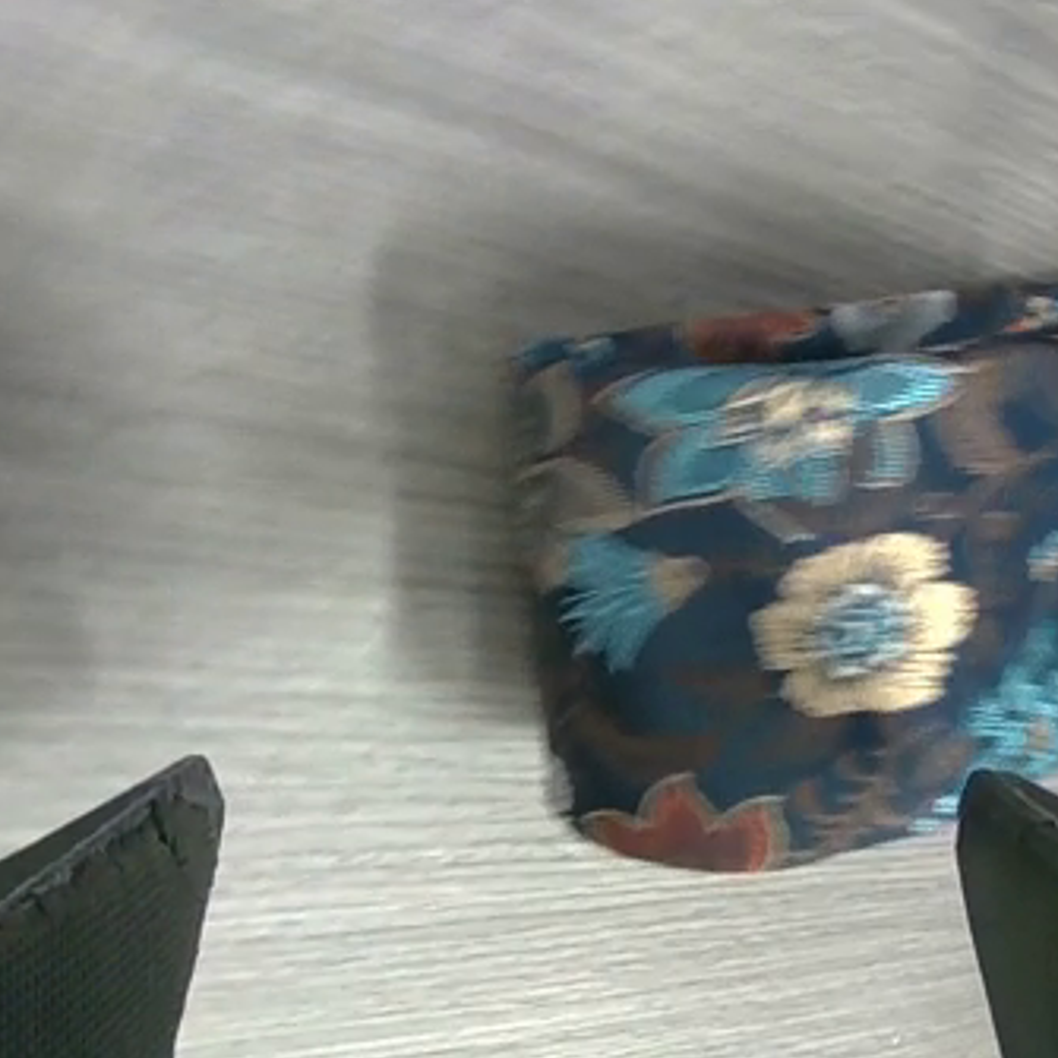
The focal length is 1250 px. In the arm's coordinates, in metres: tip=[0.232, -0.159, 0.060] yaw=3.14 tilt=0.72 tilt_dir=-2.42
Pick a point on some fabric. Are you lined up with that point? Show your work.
Fabric: pixel (832, 538)
Spot straight below the gripper: (417, 646)
Offset right in the picture ~ 0.030 m
Offset up in the picture ~ 0.028 m
Picture right, in the arm's axes = (cos(yaw), sin(yaw)) = (cos(3.14), sin(3.14)) = (-1.000, 0.002)
Picture up, in the arm's axes = (-sin(yaw), cos(yaw)) = (-0.002, -1.000)
Move = offset right * picture right + offset up * picture up = 0.030 * (-1.000, 0.002) + 0.028 * (-0.002, -1.000) = (-0.030, -0.028) m
Goal = tip + move = (0.232, -0.159) + (-0.030, -0.028) = (0.202, -0.187) m
Length of the move = sqrt((-0.030)**2 + (-0.028)**2) = 0.041 m
Lined up (within 0.02 m)? 0.041 >= 0.02, so no
